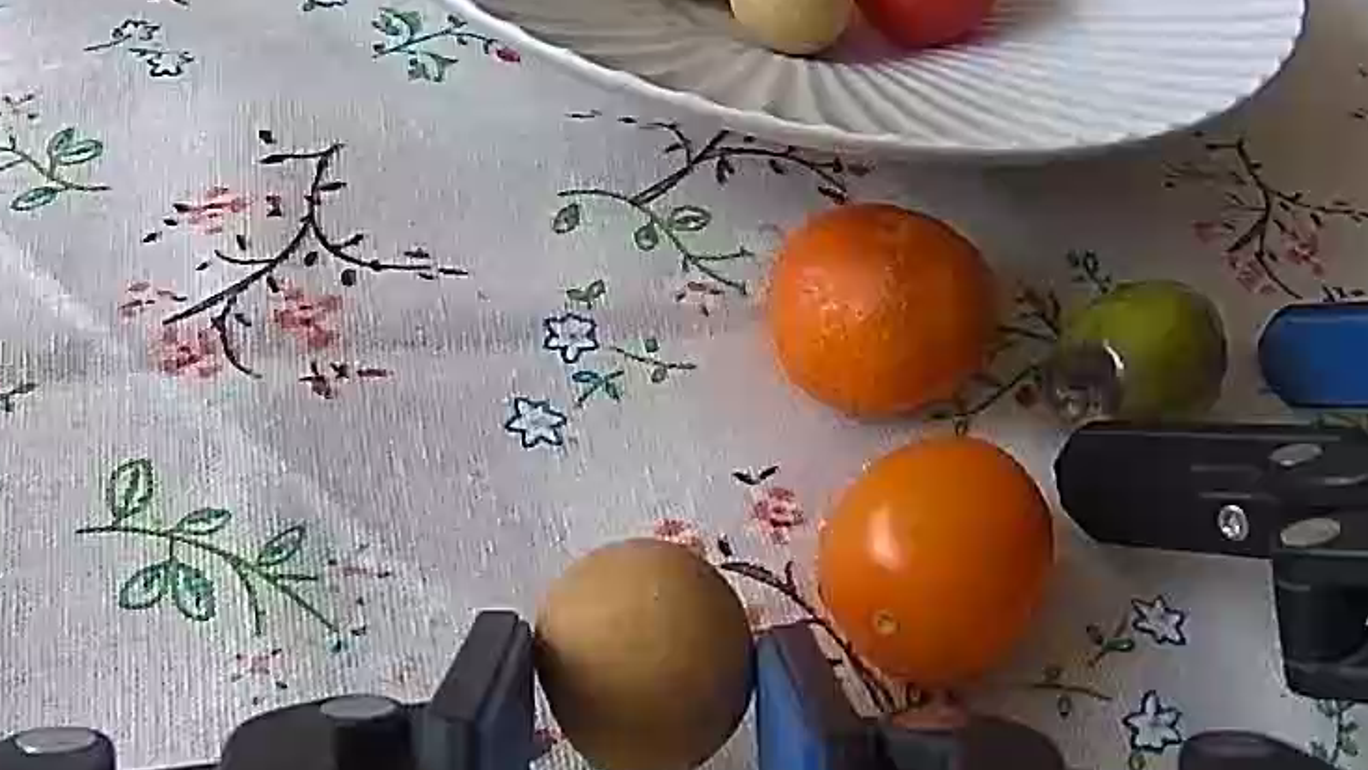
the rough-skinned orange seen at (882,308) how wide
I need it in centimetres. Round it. It measures about 4 cm.
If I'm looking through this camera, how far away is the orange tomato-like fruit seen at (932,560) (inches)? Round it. Maybe 7 in.
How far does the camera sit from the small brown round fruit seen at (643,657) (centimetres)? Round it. Somewhere near 15 cm.
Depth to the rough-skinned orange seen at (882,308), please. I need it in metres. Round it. Looks like 0.21 m.
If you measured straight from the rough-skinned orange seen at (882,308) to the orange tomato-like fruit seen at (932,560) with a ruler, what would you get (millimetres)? About 44 mm apart.
